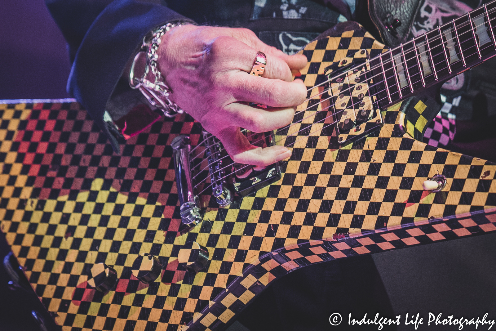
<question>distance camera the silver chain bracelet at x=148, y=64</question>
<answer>about 37.5 centimeters</answer>
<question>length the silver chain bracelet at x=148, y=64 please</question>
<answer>about 8.0 centimeters</answer>
